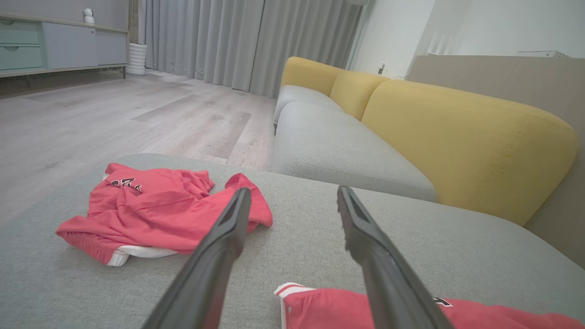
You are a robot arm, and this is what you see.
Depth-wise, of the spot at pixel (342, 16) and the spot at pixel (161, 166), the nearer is the spot at pixel (161, 166).
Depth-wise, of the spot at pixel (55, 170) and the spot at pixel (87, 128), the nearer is the spot at pixel (55, 170).
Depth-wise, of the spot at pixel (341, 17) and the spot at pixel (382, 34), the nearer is the spot at pixel (382, 34).
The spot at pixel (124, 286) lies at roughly 0.2 metres from the camera.
